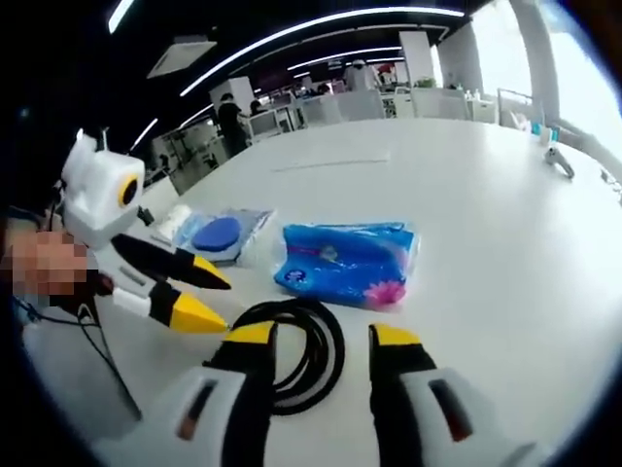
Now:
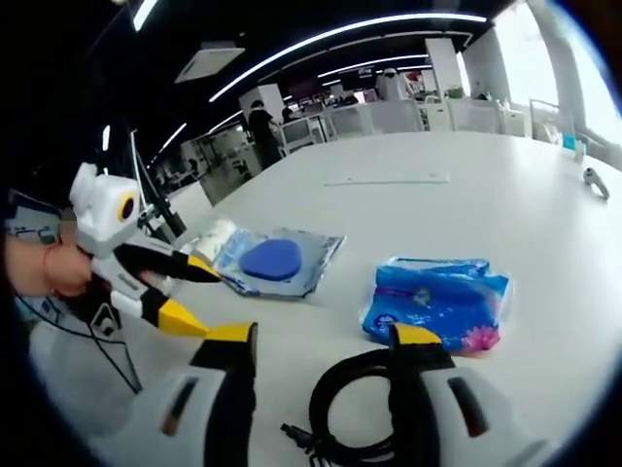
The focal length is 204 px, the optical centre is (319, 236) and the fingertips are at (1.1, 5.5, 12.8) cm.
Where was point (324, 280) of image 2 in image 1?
[250, 245]
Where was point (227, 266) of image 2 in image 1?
[183, 244]
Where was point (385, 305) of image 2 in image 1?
[296, 262]
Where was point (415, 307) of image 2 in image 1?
[324, 263]
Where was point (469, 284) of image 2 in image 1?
[374, 240]
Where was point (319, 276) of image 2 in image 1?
[245, 242]
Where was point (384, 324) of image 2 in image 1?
[292, 277]
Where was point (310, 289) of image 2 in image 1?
[238, 253]
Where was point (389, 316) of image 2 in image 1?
[298, 271]
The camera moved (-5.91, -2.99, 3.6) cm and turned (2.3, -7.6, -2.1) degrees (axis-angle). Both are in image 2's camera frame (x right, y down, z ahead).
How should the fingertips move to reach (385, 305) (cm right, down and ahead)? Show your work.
Same point in image 1: (296, 262)
Lens distortion: too large to triangulate
Estimated depth ≈ 18.1 cm
Right of the camera ≈ 6.3 cm
Down from the camera ≈ 6.6 cm
From the fingertips = (right, down, depth) - fingertips = (6.3, 6.6, 18.1) - (1.1, 5.5, 12.8) = (5.2, 1.1, 5.3) cm
Between the fingers? no
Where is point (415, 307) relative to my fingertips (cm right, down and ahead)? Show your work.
Same point in image 1: (324, 263)
Lens distortion: too large to triangulate
Estimated depth ≈ 16.7 cm
Right of the camera ≈ 9.0 cm
Down from the camera ≈ 6.6 cm
From the fingertips = (right, down, depth) - fingertips = (9.0, 6.6, 16.7) - (1.1, 5.5, 12.8) = (7.9, 1.1, 3.9) cm
Between the fingers? no
